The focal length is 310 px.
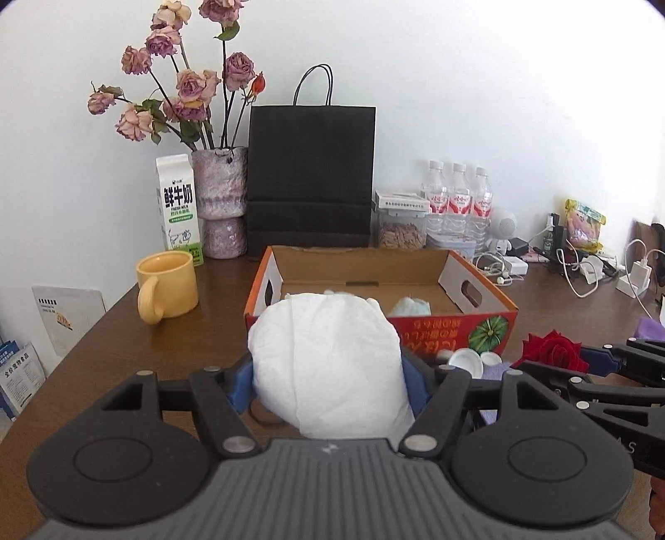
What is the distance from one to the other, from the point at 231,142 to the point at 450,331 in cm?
60.7

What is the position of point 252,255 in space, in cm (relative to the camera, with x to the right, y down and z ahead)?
(-16.9, -4.9, 65.9)

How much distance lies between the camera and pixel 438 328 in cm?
33.6

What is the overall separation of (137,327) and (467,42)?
0.941 metres

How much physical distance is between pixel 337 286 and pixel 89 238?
78.2 cm

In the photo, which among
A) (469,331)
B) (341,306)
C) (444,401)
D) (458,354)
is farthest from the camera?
(469,331)

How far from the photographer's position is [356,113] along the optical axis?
1.784 feet

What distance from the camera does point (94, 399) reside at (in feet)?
0.848

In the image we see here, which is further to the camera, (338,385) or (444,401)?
(338,385)

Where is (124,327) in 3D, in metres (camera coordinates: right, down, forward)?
(-0.316, 0.076, 0.397)

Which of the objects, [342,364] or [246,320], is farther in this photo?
[246,320]

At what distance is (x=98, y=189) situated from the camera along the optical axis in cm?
67.9

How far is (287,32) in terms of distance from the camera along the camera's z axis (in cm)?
55.5

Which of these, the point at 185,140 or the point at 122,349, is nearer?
the point at 122,349

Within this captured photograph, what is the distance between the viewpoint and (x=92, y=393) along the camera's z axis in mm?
266

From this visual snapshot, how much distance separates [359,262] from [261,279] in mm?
197

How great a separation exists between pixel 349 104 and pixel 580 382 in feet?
2.278

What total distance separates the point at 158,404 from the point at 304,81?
717 millimetres

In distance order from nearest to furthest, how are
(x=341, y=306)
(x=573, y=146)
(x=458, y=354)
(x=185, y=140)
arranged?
1. (x=341, y=306)
2. (x=458, y=354)
3. (x=185, y=140)
4. (x=573, y=146)

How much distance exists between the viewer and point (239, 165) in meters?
0.591

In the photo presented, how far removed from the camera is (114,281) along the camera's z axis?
2.598 ft

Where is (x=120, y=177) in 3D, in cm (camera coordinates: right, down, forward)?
(-57.4, -27.4, 67.3)

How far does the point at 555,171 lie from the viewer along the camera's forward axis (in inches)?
27.18
